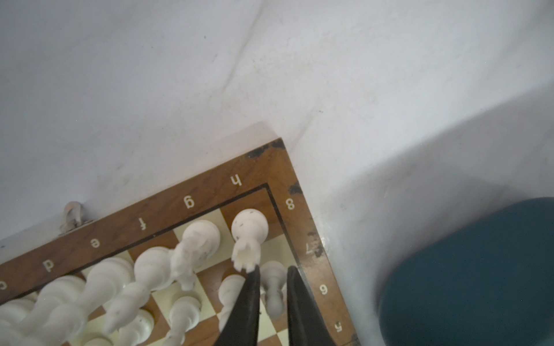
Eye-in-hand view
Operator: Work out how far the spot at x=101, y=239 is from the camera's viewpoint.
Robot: About 9.7 cm
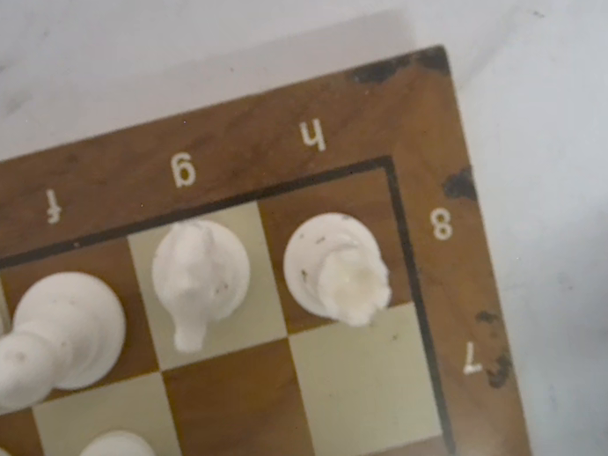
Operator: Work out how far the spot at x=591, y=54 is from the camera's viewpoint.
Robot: About 13.4 cm
